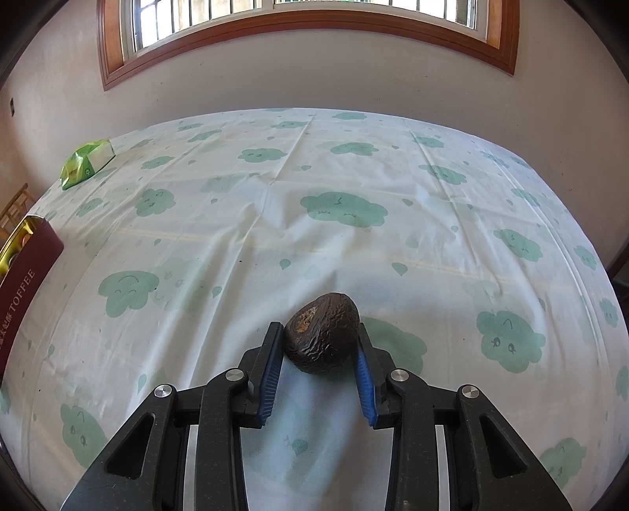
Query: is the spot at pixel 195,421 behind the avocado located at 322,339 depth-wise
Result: nope
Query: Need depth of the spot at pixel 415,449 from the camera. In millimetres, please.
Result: 45 mm
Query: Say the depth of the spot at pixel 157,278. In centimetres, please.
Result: 15.4 cm
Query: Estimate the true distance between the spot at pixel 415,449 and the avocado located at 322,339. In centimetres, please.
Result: 6.0 cm
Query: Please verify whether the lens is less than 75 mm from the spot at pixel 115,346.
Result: nope
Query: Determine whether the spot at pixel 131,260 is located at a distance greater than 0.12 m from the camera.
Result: yep
